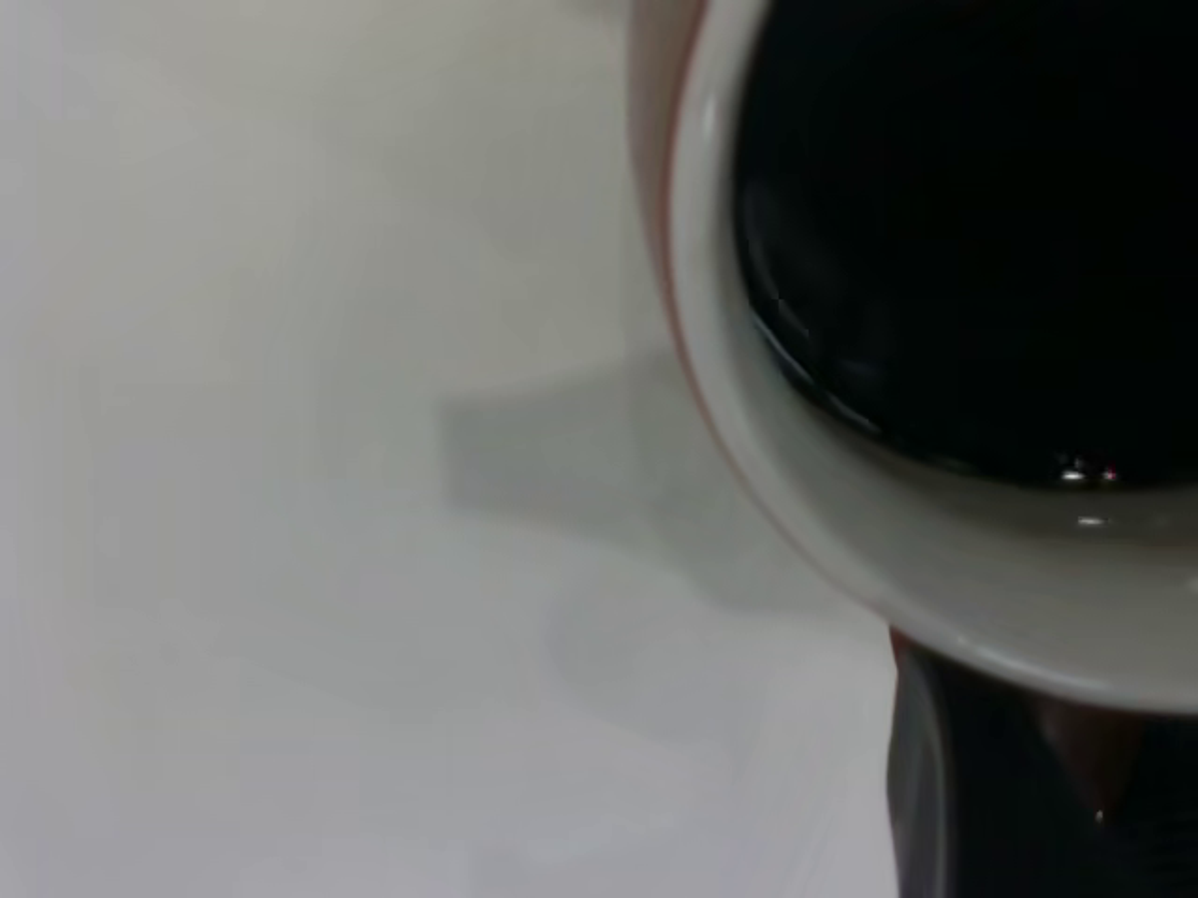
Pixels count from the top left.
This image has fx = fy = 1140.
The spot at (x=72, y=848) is 0.0 inches above the table.
